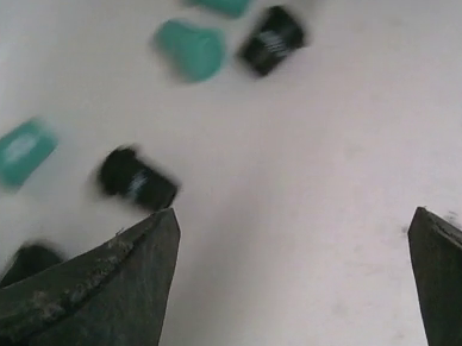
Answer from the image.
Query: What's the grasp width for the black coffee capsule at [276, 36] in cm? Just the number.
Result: 2.9
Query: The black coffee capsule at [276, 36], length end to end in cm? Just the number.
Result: 4.4
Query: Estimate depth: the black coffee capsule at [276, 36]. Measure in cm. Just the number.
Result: 30.3
